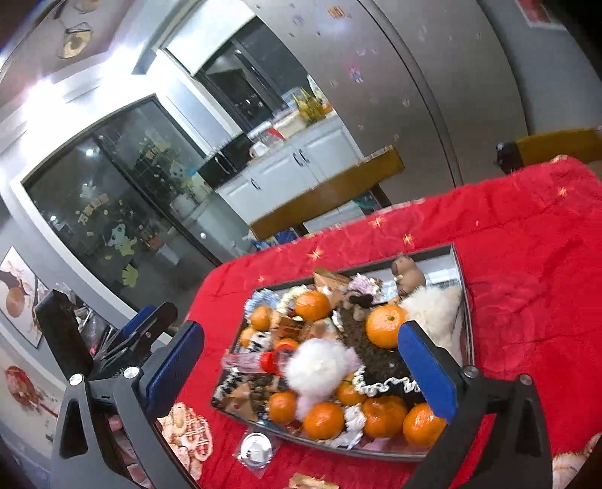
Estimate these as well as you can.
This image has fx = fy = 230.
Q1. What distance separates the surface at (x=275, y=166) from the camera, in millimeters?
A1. 1725 millimeters

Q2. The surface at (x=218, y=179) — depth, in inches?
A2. 73.0 inches

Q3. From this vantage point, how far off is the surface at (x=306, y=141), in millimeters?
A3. 1549 millimeters

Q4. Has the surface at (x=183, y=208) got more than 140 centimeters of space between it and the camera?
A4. yes

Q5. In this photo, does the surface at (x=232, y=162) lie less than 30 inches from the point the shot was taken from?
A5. no

